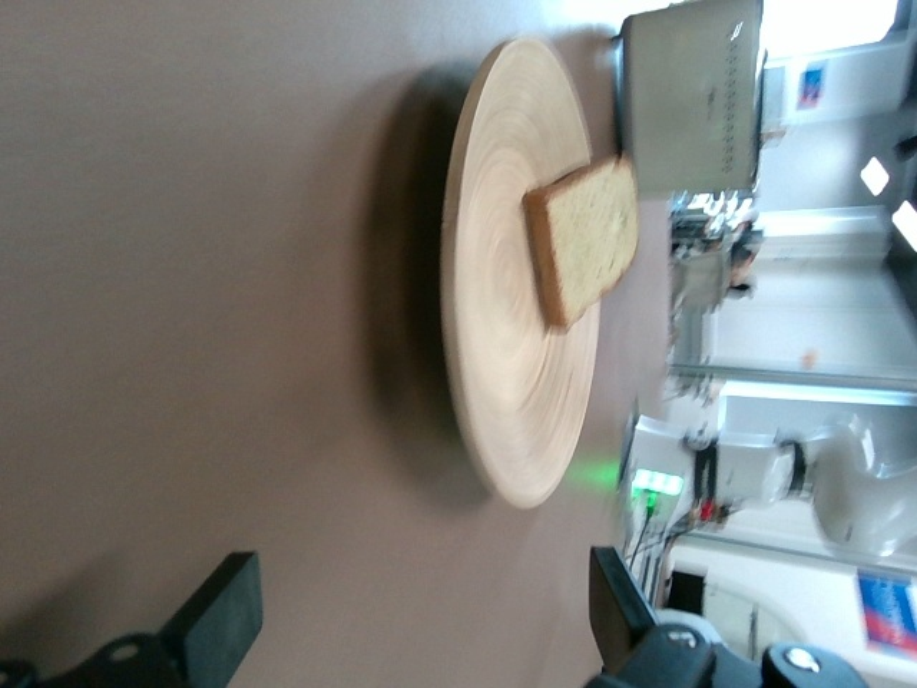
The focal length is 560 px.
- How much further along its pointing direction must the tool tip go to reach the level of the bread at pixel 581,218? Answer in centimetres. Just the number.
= 27.7
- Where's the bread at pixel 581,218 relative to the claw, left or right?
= right
